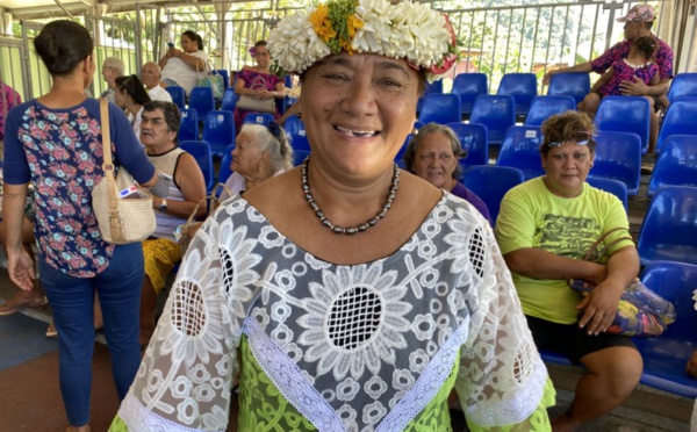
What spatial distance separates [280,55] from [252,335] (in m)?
0.53

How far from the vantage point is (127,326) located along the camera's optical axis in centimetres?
239

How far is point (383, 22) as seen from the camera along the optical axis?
0.94 metres

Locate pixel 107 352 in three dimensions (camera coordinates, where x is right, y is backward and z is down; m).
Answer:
(-1.47, -3.30, 0.83)

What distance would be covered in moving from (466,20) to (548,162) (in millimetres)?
5738

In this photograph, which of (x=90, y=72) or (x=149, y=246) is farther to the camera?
(x=149, y=246)

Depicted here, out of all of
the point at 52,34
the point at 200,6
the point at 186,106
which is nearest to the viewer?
the point at 52,34

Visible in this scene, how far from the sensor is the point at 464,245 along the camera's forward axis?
40.8 inches

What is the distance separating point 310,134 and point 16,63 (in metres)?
9.51

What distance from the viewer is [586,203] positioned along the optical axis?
8.66ft

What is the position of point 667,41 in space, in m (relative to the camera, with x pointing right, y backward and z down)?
(4.26, -7.25, -2.34)

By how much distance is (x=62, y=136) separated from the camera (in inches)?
78.7

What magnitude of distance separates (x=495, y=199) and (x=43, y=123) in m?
2.68

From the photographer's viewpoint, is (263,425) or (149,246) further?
(149,246)

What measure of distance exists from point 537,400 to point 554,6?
7155 mm

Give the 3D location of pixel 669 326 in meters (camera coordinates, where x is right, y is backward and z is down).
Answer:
(1.51, -2.55, 0.52)

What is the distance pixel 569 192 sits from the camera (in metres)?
2.66

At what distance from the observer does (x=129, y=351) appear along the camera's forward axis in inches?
96.9

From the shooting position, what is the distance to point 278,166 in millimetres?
3371

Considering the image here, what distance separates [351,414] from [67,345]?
1.73 m

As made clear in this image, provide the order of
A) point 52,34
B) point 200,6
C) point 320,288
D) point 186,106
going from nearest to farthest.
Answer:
point 320,288
point 52,34
point 186,106
point 200,6

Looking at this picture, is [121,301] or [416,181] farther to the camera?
[121,301]

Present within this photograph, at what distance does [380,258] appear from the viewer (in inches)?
40.1
